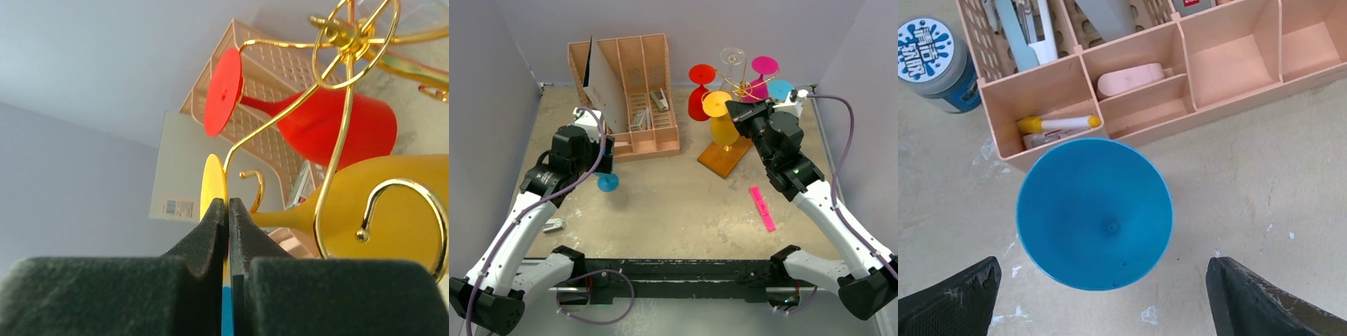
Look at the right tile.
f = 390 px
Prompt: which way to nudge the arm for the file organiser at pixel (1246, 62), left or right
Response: right

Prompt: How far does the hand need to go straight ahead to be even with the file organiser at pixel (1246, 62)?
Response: ~25.2 centimeters

